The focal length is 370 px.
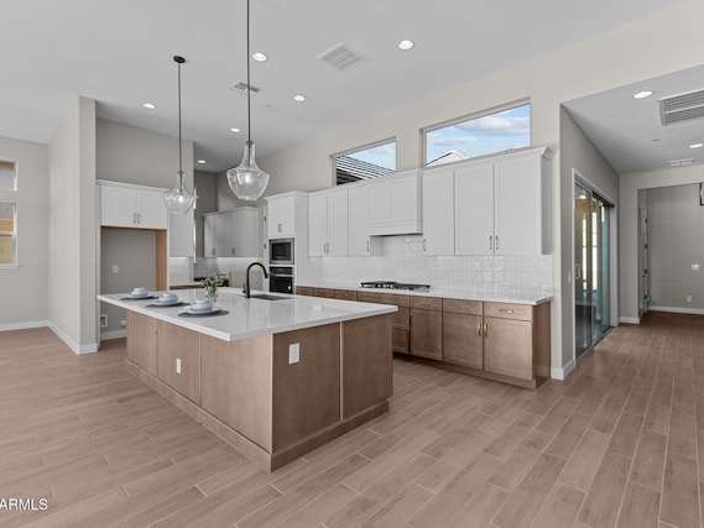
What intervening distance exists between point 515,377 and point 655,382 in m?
1.49

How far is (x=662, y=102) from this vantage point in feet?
12.5

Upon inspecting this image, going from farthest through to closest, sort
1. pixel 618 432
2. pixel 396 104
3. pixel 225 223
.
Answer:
pixel 225 223 > pixel 396 104 > pixel 618 432

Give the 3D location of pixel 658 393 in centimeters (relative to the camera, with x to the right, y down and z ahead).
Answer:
(287, 121, 347)

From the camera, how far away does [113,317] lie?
19.4ft

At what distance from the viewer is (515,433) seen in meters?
2.70

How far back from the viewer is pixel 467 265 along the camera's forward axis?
185 inches

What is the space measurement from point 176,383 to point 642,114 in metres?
5.57

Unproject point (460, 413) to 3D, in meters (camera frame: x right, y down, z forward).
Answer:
(0.89, 1.22, 3.04)

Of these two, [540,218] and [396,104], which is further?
[396,104]

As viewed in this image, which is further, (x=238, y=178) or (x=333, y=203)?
(x=333, y=203)

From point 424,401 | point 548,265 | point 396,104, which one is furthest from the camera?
point 396,104

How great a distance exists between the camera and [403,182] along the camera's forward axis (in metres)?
4.87

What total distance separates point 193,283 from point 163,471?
4822mm

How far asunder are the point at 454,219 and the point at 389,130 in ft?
6.11

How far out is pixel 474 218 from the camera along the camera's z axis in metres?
4.23

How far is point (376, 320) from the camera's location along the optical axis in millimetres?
2954

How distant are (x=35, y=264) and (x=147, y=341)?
4.85 metres

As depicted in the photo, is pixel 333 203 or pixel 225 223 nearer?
pixel 333 203

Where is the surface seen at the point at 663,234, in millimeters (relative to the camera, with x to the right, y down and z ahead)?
(7155, -684, 8502)

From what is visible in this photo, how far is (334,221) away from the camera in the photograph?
5.83m

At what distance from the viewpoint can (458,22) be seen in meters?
3.36

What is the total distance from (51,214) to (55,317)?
1.82 metres
